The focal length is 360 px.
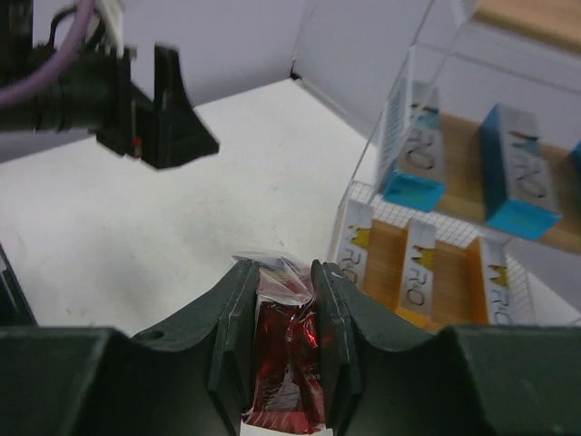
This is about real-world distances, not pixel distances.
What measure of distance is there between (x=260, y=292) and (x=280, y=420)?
1.57 inches

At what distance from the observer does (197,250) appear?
1.837 ft

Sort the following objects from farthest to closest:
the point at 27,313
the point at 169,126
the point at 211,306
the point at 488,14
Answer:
the point at 27,313 > the point at 169,126 > the point at 488,14 > the point at 211,306

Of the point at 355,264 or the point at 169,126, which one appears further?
the point at 355,264

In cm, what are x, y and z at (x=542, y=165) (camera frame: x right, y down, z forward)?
(26.0, -5.2, 36.2)

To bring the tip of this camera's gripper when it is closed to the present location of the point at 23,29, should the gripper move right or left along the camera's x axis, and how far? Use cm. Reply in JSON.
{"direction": "left", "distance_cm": 15.6}

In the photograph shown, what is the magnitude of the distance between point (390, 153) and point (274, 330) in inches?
10.77

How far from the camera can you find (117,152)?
12.28 inches

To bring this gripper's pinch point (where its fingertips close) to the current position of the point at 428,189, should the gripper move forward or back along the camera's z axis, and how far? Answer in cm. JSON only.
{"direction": "forward", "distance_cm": 17.5}

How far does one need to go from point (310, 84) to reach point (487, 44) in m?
0.444

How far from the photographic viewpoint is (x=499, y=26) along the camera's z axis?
0.770ft

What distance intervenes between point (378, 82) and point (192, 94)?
1.369 feet

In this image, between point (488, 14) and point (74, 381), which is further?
point (488, 14)

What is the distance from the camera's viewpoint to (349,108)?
2.883 feet

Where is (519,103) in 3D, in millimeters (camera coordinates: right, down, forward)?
(396, -195, 606)

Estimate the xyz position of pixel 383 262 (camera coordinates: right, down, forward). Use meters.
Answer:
(0.158, 0.075, 0.595)

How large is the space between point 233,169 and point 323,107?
1.055ft

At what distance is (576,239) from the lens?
1.165 feet

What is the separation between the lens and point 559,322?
0.595 meters

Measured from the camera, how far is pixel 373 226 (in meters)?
0.639

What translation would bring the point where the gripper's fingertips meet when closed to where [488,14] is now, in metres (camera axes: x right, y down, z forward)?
(0.135, -0.152, 0.084)

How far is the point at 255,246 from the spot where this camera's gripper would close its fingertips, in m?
0.438

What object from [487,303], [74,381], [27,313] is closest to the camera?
[74,381]

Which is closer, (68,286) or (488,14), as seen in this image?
(488,14)

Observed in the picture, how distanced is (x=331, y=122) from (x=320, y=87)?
5.47 inches

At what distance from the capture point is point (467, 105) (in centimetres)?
66.9

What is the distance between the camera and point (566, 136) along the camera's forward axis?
1.925ft
